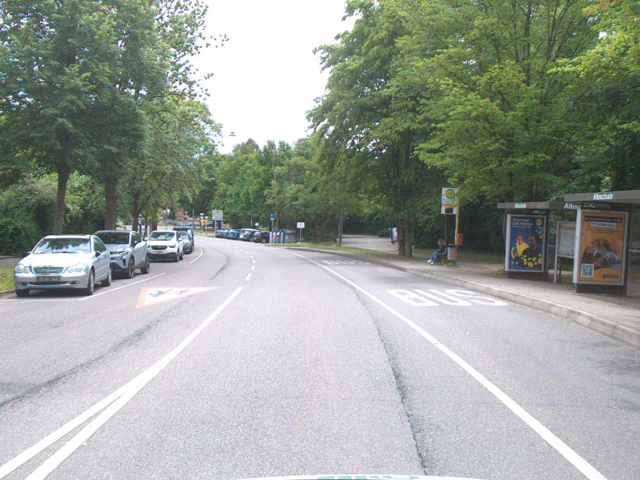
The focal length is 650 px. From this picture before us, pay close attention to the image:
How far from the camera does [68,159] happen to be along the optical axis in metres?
21.4

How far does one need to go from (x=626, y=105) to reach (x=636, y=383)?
18.6 meters

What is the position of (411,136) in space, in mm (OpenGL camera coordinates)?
(5310, 5722, -37351)

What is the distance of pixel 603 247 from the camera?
1682 cm

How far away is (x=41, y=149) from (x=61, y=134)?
9.62 ft

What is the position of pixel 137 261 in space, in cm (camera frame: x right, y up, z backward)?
(-631, -72, -2256)

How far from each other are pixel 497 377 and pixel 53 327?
7.30 m

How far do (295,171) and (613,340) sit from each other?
61.3 metres

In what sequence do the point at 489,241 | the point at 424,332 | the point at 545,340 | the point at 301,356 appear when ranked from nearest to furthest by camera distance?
the point at 301,356, the point at 545,340, the point at 424,332, the point at 489,241

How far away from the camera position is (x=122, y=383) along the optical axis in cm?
673

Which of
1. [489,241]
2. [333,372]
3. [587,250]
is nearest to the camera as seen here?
[333,372]

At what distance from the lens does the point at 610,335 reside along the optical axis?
383 inches

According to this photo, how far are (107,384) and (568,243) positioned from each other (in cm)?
1690

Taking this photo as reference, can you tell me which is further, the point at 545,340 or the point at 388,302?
the point at 388,302

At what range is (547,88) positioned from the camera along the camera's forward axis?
2262cm

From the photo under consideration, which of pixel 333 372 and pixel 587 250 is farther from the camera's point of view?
pixel 587 250

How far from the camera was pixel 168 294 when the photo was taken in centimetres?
1573

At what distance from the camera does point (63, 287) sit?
15.4 metres

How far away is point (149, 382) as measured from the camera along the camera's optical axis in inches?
269

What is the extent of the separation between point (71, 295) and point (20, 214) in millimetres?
17468

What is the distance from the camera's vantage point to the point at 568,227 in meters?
20.3

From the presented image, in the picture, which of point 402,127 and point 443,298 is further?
point 402,127

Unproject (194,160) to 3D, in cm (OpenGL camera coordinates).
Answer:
(-765, 462, -3947)
